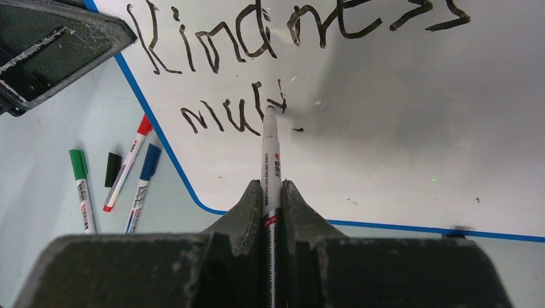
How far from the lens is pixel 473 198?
18.2cm

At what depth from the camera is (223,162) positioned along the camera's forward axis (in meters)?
0.22

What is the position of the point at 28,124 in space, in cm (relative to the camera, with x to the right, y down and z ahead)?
(-34.9, -4.5, 38.7)

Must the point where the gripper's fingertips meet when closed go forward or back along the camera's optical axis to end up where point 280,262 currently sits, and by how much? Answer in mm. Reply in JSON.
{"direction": "back", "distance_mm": 51}

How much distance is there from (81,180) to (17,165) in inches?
5.05

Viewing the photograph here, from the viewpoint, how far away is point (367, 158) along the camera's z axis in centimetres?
18.1

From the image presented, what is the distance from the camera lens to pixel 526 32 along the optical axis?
115mm

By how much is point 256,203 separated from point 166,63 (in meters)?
0.11

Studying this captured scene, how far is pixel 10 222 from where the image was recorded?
1.202ft

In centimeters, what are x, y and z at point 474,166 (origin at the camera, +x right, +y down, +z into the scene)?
(12.1, 0.6, 16.6)

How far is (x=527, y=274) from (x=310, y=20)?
249 mm

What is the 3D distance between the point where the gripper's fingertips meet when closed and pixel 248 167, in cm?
6.8

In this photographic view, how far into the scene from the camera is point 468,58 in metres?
0.13

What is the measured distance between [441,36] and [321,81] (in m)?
0.06

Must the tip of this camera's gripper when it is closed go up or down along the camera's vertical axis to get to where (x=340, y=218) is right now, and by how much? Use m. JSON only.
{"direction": "down", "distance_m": 0.035}

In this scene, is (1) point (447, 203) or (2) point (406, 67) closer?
(2) point (406, 67)

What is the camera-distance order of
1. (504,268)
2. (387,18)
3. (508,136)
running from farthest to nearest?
(504,268) > (508,136) > (387,18)

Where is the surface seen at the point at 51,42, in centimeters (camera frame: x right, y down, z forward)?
(-12.6, -6.4, 15.4)

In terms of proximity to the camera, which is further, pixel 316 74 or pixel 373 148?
pixel 373 148

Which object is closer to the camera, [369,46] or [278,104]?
[369,46]

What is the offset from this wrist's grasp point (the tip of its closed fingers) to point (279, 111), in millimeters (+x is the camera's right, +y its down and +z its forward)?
(4, -44, 22)

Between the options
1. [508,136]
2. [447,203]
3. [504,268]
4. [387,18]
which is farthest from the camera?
[504,268]

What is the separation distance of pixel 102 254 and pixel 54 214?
1.350 feet

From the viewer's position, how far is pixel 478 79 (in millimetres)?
132

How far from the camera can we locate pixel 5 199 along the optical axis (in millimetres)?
376

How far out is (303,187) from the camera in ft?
0.70

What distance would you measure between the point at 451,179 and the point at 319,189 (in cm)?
8.8
